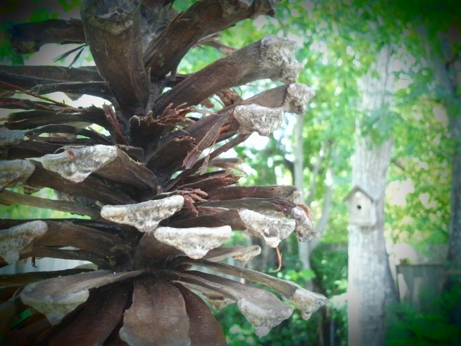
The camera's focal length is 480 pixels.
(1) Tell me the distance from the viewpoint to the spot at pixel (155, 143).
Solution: The camera is separated from the spot at pixel (155, 143) by 121 centimeters.
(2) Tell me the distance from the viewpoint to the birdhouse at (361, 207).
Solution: The camera is separated from the birdhouse at (361, 207) by 277 centimeters.
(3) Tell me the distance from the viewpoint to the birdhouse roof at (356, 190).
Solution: The camera is separated from the birdhouse roof at (356, 190) by 272 centimeters.
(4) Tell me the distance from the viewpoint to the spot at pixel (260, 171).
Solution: The camera is separated from the spot at pixel (260, 171) by 374 centimeters.
